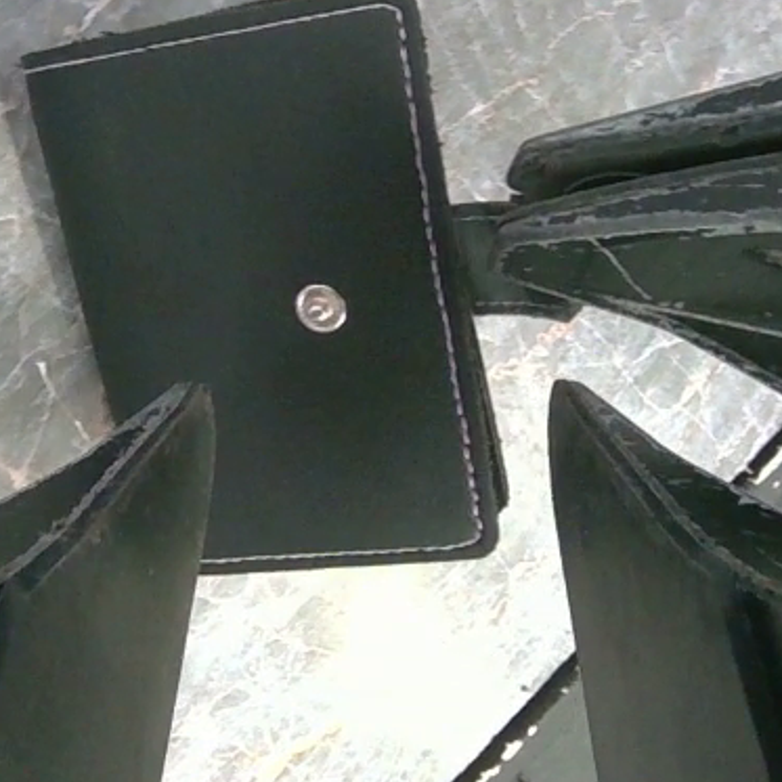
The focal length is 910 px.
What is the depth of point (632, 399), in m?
0.274
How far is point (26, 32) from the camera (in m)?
0.172
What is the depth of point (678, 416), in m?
0.286
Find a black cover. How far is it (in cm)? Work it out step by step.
Position in the image: (235, 128)
Opposite edges: (214, 16), (338, 562)
Apparent size = sqrt((338 - 214)**2 + (562 - 16)**2) = 560 px
Actual size ~ 10.2 cm
Depth = focal length * actual size / apparent size = 910 * 10.2 / 560 = 16.6 cm
